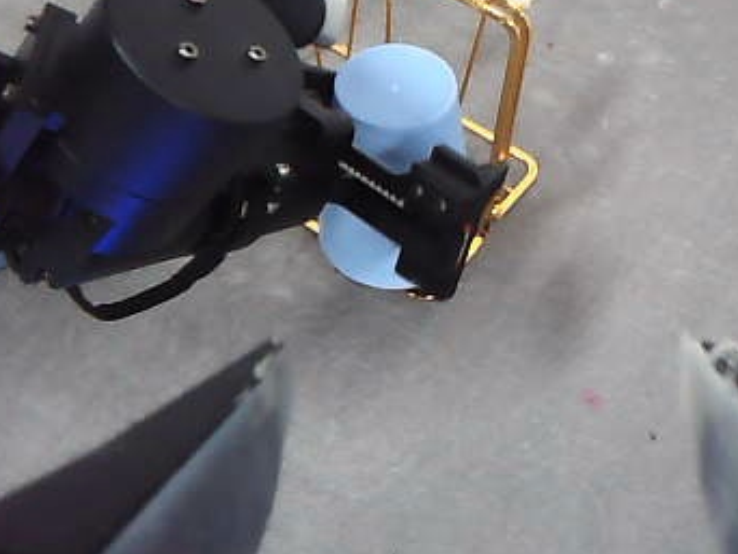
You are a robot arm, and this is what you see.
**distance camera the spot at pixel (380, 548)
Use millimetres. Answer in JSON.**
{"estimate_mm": 474}

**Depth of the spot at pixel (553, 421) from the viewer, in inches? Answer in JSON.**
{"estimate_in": 20}

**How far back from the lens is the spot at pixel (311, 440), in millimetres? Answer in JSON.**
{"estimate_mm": 502}

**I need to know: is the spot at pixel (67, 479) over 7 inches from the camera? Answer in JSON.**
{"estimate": false}

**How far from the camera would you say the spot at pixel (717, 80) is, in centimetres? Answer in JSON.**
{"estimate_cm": 65}

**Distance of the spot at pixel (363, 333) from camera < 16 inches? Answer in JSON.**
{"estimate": false}

